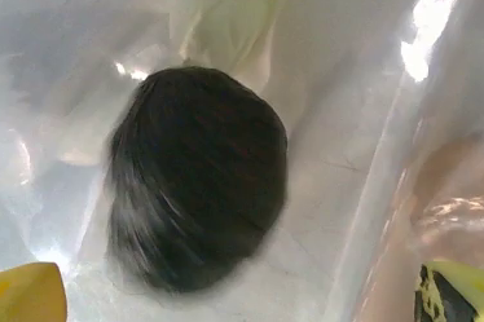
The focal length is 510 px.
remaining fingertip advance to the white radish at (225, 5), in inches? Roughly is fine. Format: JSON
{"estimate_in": 4}

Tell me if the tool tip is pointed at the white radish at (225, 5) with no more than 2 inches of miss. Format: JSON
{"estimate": true}

